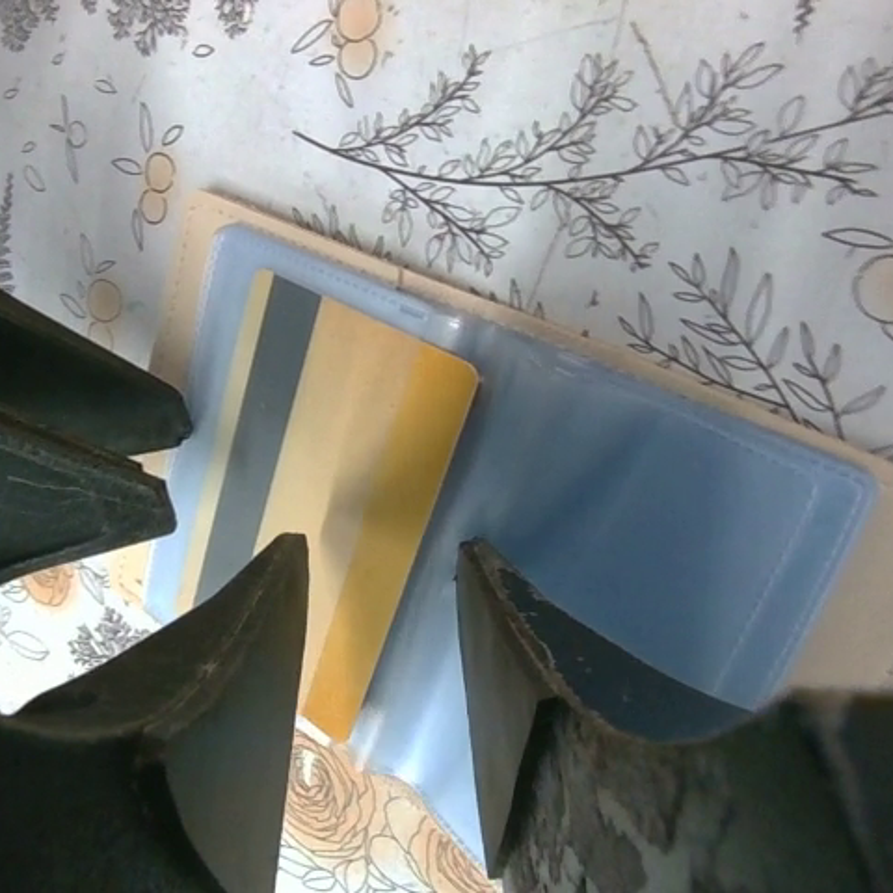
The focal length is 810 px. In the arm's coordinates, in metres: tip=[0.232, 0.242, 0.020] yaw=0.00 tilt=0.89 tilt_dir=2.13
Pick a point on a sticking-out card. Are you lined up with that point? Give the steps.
Sticking-out card: at (315, 454)
Where the gripper would land if it went straight down: (408, 543)
Offset right in the image ≈ -0.023 m
Offset up in the image ≈ 0.015 m
Image right, in the arm's axes = (cos(yaw), sin(yaw)) = (cos(0.00), sin(0.00)) = (1.000, 0.000)
Image up, in the arm's axes = (-sin(yaw), cos(yaw)) = (0.000, 1.000)
Move = offset right × image right + offset up × image up = -0.023 × (1.000, 0.000) + 0.015 × (0.000, 1.000) = (-0.023, 0.015) m
Goal = tip + move = (0.232, 0.242) + (-0.023, 0.015) = (0.209, 0.257) m
Distance to move = √((-0.023)² + 0.015²) = 0.027 m
Lined up (within 0.02 m)? 0.027 ≥ 0.02, so no
